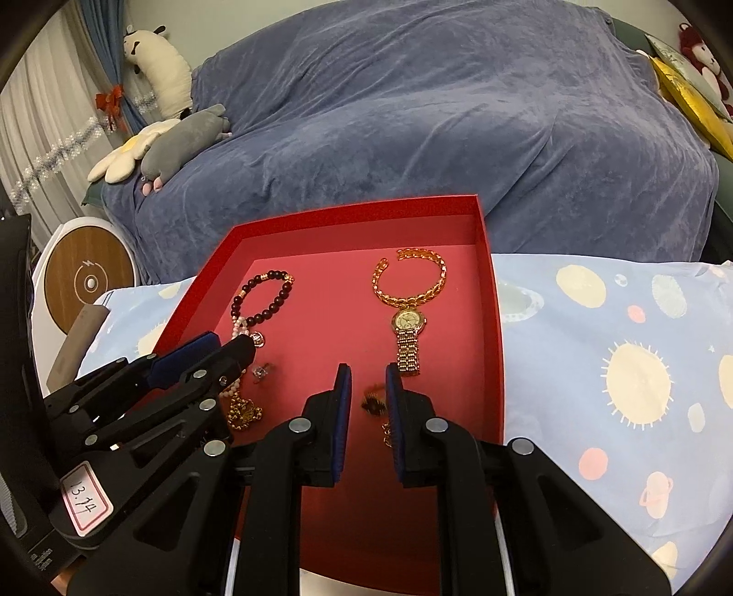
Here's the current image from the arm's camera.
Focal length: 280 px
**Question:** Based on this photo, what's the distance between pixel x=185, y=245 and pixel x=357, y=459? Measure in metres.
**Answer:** 0.960 metres

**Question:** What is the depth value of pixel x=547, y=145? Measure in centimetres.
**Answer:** 44.8 centimetres

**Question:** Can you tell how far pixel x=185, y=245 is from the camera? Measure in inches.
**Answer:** 32.3 inches

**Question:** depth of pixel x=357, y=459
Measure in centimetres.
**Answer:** 14.2 centimetres

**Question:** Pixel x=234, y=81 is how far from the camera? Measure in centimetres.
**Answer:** 91.3 centimetres

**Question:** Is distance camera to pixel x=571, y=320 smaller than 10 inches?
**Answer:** yes

